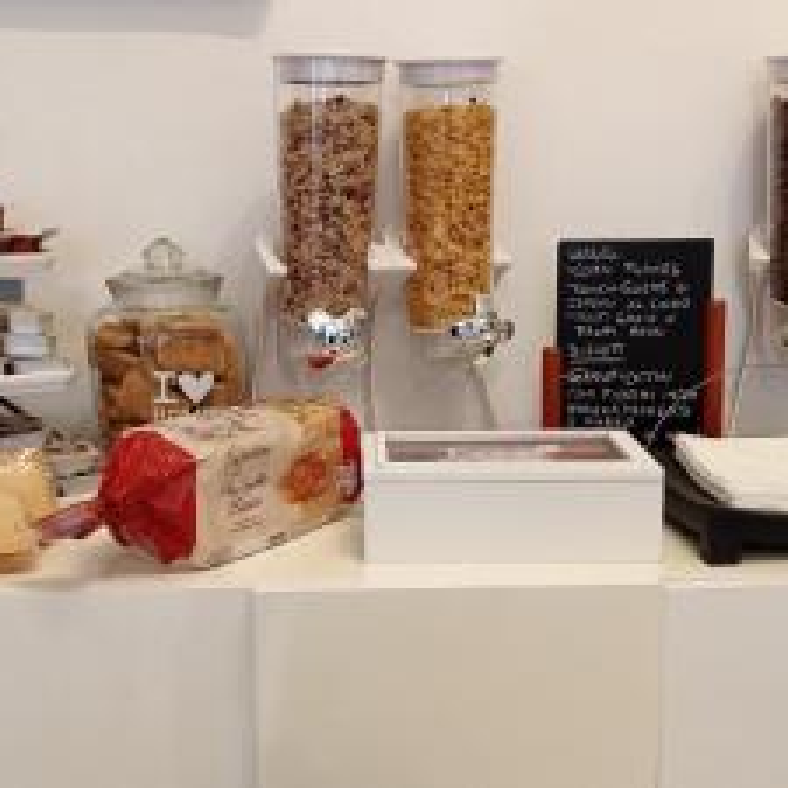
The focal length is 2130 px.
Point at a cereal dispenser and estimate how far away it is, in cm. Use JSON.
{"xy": [327, 204], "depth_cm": 234.6}
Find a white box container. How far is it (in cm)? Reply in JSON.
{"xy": [509, 499], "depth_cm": 207.4}
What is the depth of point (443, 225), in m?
2.383
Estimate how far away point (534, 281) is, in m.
2.535
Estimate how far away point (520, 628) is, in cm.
202.4
